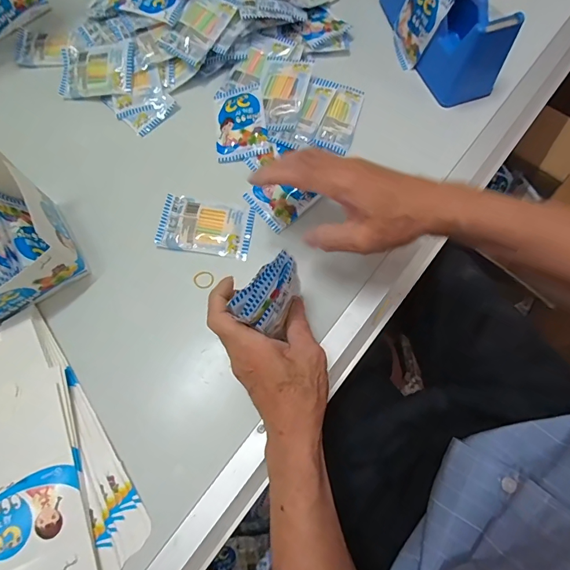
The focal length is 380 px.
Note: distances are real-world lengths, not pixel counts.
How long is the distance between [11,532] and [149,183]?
0.44 meters

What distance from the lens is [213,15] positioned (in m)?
0.47

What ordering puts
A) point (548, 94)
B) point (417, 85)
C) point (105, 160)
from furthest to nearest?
point (548, 94) > point (105, 160) > point (417, 85)

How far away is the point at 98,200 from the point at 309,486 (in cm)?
48.5

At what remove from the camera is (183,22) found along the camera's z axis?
474mm

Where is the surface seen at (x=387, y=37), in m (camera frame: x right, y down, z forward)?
(0.139, -0.336, 0.514)

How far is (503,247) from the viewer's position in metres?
0.30

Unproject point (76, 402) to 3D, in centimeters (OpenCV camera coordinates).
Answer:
(-20.2, 11.4, 36.7)

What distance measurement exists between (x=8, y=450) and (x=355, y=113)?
514mm

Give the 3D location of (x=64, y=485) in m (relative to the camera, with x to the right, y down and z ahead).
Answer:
(-0.195, 0.177, 0.336)

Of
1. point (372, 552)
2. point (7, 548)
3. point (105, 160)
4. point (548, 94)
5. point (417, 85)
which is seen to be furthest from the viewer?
point (548, 94)

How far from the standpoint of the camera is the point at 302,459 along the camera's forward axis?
0.30 metres

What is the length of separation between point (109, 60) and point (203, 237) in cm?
26.6

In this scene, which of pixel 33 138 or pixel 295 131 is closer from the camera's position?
pixel 295 131

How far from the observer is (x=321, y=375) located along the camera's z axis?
320 mm

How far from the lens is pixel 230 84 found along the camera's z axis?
1.594 feet

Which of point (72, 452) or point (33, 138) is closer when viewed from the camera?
point (72, 452)

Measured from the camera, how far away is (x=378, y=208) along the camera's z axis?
11.82 inches

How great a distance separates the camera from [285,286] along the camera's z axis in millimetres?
313

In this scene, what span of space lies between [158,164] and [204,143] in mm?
76

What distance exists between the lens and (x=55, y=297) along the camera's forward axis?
0.41 meters

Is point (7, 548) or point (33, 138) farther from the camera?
point (33, 138)

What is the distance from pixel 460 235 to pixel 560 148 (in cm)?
87.0
